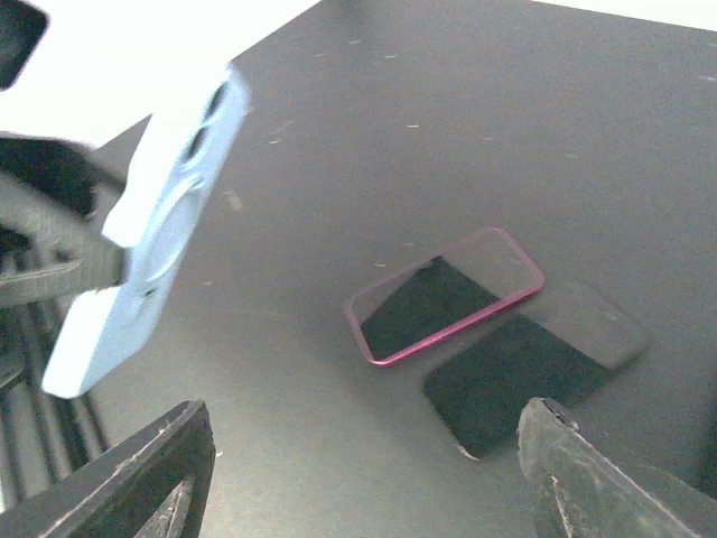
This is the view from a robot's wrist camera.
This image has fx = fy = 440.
Looking at this photo, is the flat pink-edged phone at [445, 294] farther from the camera than the thin pale blue soft case at [147, 240]? (Y/N)
Y
Which of the point at [148, 192] and the plain black phone at [525, 376] is at the front, depth-wise?
The point at [148, 192]
From the camera's point of view, which is nearer: the point at [252, 262] or the point at [409, 98]?
The point at [252, 262]
is the point at [337, 406] closer than 7 inches to the camera
(Y/N)
N
What depth does the camera see the point at [534, 239] at? Measure in inches.
14.4 inches
From this vantage point, how far off is the point at [180, 37]? Measure in inches.
28.7 inches
